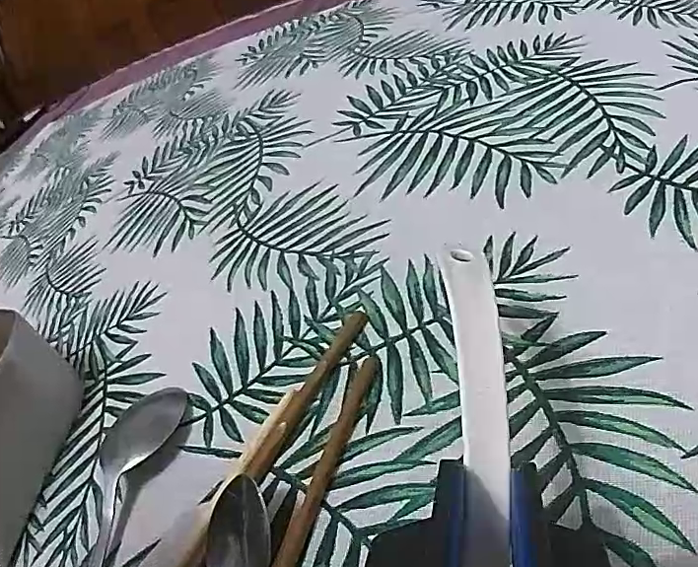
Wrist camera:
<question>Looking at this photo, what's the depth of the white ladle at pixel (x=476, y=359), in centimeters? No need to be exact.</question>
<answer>approx. 13 cm</answer>
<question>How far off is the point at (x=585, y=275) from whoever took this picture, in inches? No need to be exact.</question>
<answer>approx. 8 in</answer>
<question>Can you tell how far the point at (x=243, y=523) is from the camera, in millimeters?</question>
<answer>approx. 181 mm</answer>
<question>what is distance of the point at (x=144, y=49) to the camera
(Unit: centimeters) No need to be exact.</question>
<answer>approx. 154 cm</answer>
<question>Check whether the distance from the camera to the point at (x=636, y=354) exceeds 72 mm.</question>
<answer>yep</answer>
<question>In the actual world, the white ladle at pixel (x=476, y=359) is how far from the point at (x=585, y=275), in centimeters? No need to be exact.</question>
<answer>approx. 10 cm</answer>
